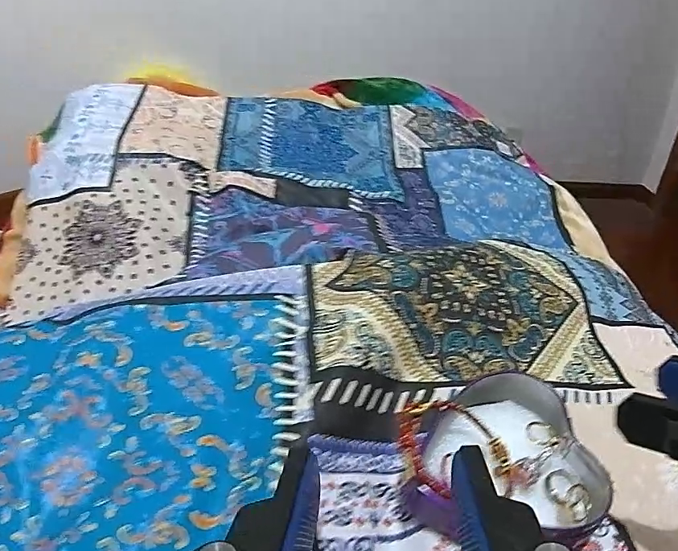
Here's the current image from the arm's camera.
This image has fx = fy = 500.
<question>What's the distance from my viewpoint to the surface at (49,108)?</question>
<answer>Roughly 1.211 m.</answer>
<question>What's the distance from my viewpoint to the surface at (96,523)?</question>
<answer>Roughly 0.189 m.</answer>
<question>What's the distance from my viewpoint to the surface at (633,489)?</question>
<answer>Roughly 0.237 m.</answer>
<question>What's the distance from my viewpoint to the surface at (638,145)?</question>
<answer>Roughly 1.917 m.</answer>
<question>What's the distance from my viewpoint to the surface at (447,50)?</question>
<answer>Roughly 1.471 m.</answer>
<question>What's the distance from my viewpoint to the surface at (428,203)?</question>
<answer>Roughly 0.664 m.</answer>
